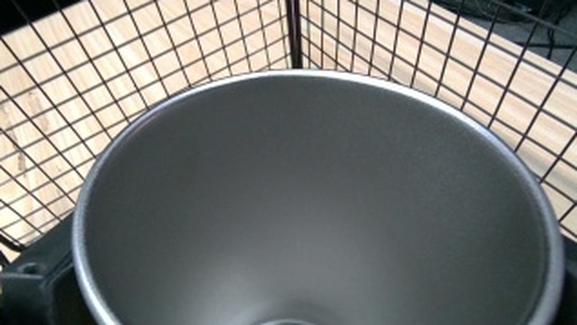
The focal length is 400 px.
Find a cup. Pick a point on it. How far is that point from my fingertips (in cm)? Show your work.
Where the fingertips would meet: pixel (284, 206), depth ≈ 11.2 cm
Cup: pixel (314, 238), depth ≈ 12.1 cm
Forward = object depth − fingertip depth = 12.1 − 11.2 = 0.9 cm
Right of the fingertips ≈ 1.0 cm
Down from the fingertips ≈ 1.1 cm
Distance = √(forward² + right² + down²) = √(0.9² + 1.0² + 1.1²) = 1.7 cm
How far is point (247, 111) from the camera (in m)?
0.10
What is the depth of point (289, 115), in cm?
10.0
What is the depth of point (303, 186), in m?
0.11
